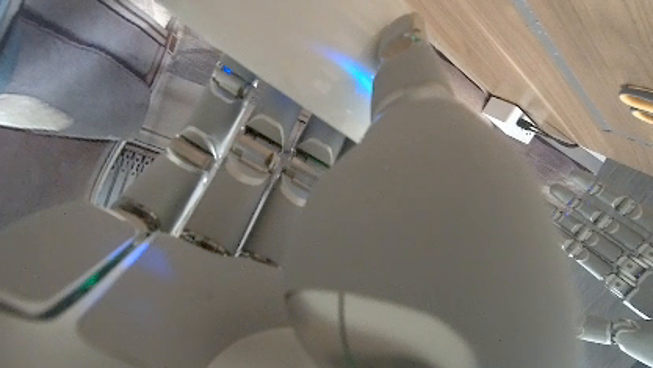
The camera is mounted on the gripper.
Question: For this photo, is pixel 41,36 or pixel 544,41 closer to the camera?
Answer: pixel 41,36

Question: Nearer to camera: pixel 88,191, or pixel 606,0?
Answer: pixel 606,0

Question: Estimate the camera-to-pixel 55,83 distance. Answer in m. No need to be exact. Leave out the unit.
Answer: 0.41

